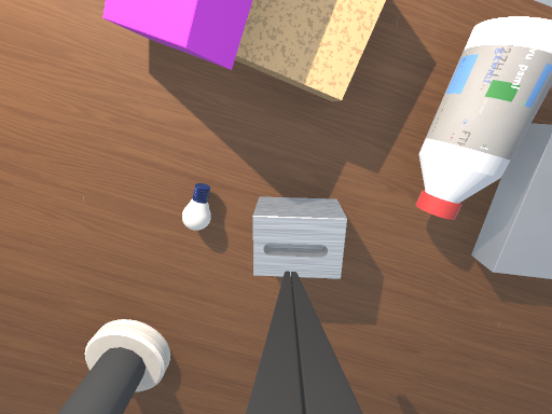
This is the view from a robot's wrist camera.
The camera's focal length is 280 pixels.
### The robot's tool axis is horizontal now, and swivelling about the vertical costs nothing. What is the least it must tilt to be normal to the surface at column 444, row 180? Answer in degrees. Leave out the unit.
41

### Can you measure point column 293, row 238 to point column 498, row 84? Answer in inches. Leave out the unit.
6

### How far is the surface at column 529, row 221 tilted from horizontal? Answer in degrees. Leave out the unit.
0

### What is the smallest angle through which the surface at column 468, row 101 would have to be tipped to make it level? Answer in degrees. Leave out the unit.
53

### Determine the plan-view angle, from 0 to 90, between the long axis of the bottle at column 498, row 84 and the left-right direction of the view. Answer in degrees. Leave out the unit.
75

